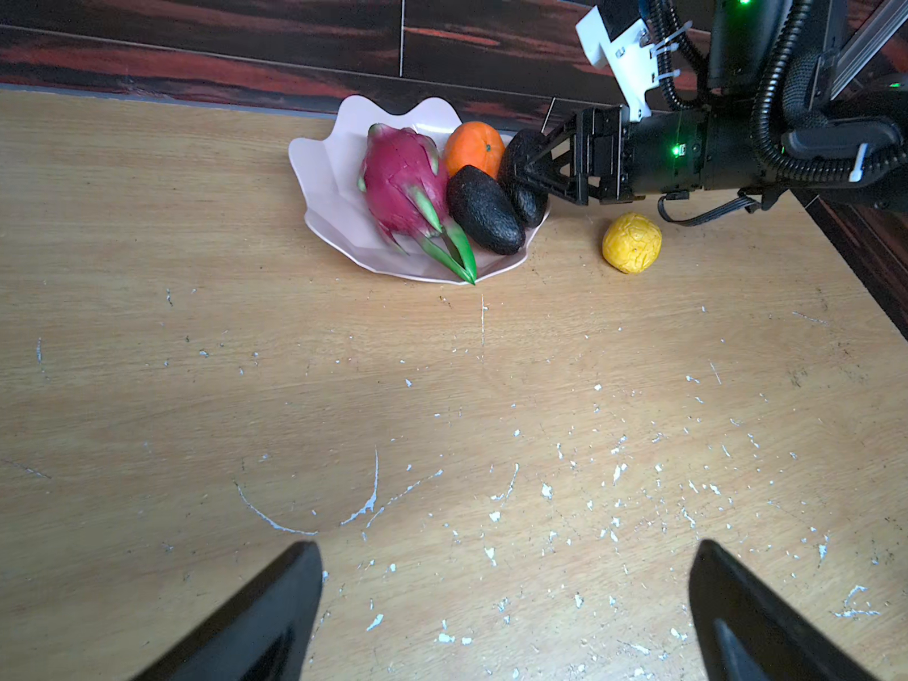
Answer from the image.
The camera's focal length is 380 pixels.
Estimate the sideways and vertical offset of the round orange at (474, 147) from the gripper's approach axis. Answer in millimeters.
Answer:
left by 17 mm, up by 79 mm
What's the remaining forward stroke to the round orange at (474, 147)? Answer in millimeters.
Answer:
345 mm
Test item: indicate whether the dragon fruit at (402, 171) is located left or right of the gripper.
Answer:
left
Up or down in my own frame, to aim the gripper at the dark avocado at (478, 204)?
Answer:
up
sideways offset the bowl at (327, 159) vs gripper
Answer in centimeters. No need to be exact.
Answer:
left by 16 cm
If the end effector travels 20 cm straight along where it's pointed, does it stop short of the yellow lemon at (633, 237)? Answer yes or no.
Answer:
yes
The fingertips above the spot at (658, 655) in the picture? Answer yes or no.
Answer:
yes
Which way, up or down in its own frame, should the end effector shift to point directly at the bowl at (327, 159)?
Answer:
up
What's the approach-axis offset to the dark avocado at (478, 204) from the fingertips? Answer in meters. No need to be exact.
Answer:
0.29 m
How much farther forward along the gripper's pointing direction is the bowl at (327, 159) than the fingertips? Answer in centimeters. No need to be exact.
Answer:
34 cm
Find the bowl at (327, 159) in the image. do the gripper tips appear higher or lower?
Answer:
lower
